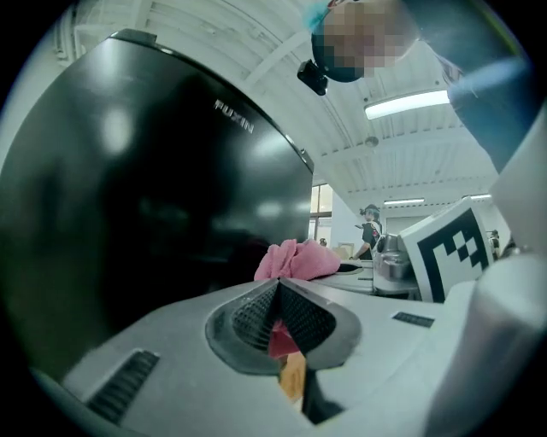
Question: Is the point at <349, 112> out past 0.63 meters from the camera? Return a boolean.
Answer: True

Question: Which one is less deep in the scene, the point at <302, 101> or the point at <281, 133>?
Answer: point at <281, 133>

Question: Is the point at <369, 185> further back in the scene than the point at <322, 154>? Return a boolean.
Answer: True

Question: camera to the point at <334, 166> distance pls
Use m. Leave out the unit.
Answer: 2.77

